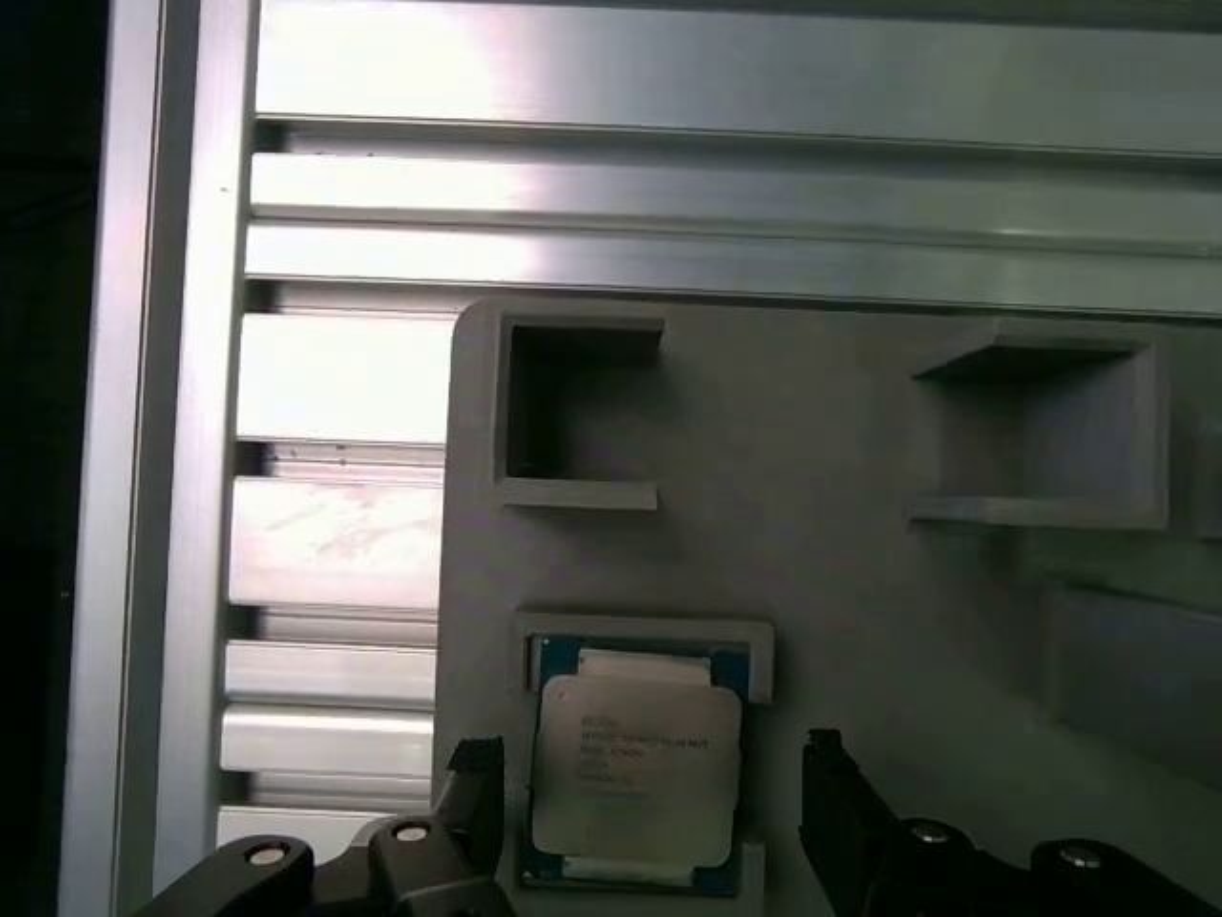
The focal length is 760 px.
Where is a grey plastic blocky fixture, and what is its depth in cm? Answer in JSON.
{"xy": [1054, 411], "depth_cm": 16.3}
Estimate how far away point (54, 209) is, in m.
1.006
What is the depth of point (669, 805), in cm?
16.0
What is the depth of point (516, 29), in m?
0.188
